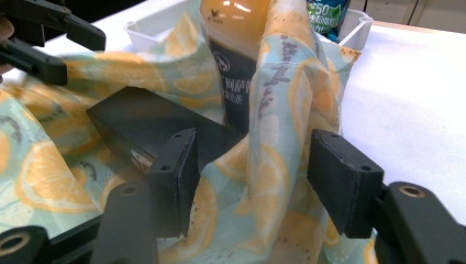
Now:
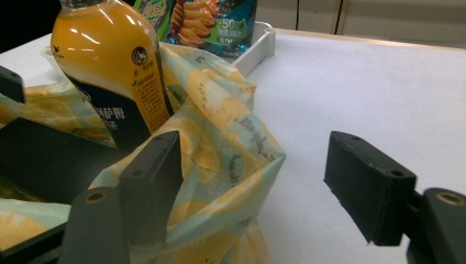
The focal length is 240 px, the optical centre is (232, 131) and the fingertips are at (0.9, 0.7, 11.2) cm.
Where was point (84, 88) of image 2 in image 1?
[227, 57]
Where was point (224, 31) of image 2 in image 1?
[316, 17]
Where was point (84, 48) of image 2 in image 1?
[235, 16]
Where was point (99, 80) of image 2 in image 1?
[249, 50]
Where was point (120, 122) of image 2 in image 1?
[246, 97]
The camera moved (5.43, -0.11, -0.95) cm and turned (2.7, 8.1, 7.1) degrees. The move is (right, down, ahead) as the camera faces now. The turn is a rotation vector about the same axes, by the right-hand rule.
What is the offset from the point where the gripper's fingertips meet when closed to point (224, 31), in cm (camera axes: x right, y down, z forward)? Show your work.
In image 1: (316, 17)
Lens distortion: small
Without the rotation = (316, 17) rotated by (-2.7, -8.1, -7.1) degrees = (265, 27)
Shift in x = 265 - 224 = 41 px
Pixels from centre = 265 - 232 = 33 px
Depth = (focal length · move right - pixels from centre · move ahead) / shift = (240 · 5.43 - 33 · (-0.95)) / 41 = (1303.2 - (-31.35)) / 41 = 1334.55 / 41 = 32.5 cm
Right of the camera = (x - centre x) · depth / focal length = (224 - 232) · 32.5 / 240 = -1.1 cm
Down from the camera = (y - centre y) · depth / focal length = (31 - 131) · 32.5 / 240 = -13.5 cm
From the fingertips = (right, down, depth) - fingertips = (-1.1, -13.5, 32.5) - (0.9, 0.7, 11.2) = (-2.0, -14.2, 21.3) cm
Between the fingers? no
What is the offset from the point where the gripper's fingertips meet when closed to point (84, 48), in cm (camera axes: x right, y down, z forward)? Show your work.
In image 1: (235, 16)
Lens distortion: small
Without the rotation = (235, 16) rotated by (-2.7, -8.1, -7.1) degrees = (188, 31)
Shift in x = 188 - 84 = 104 px
Pixels from centre = 188 - 232 = -44 px
Depth = (focal length · move right - pixels from centre · move ahead) / shift = (240 · 5.43 - (-44) · (-0.95)) / 104 = (1303.2 - 41.8) / 104 = 1261.4 / 104 = 12.1 cm
Right of the camera = (x - centre x) · depth / focal length = (84 - 232) · 12.1 / 240 = -7.5 cm
Down from the camera = (y - centre y) · depth / focal length = (48 - 131) · 12.1 / 240 = -4.2 cm
From the fingertips = (right, down, depth) - fingertips = (-7.5, -4.2, 12.1) - (0.9, 0.7, 11.2) = (-8.4, -4.9, 0.9) cm
Between the fingers? no
